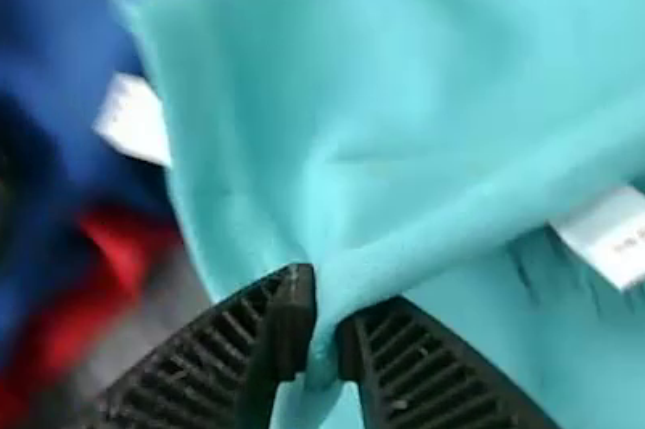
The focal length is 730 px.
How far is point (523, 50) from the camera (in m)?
0.169
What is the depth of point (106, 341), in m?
0.192
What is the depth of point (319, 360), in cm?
12.1
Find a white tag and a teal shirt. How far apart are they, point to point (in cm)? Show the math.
White tag: at (129, 121), depth ≈ 15.4 cm
Teal shirt: at (640, 7), depth ≈ 16.5 cm
Offset in the image plane ≈ 11.4 cm
Depth offset = 16.5 - 15.4 = 1.1 cm
Total distance = sqrt(offset in the image plane^2 + depth offset^2) = sqrt(11.4^2 + 1.1^2) = 11.5 cm
